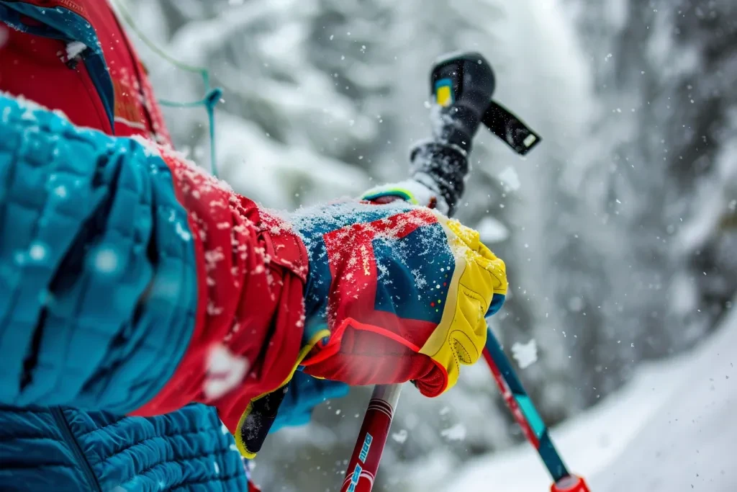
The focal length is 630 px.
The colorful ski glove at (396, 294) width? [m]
0.124

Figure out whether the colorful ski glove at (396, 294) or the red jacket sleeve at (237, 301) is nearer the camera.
red jacket sleeve

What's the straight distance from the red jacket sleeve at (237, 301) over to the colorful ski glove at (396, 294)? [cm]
11.5

